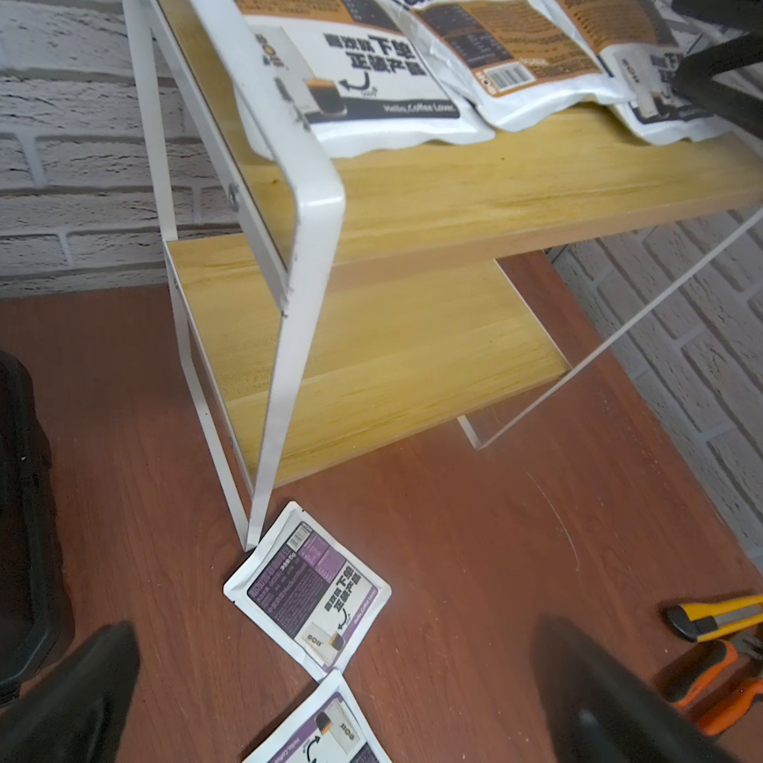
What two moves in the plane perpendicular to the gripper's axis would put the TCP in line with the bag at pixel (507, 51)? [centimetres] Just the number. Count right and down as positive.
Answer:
(6.9, -12.5)
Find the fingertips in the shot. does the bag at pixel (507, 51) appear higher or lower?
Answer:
higher
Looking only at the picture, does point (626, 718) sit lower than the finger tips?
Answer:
yes
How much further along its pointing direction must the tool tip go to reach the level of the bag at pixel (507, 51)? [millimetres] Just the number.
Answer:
153
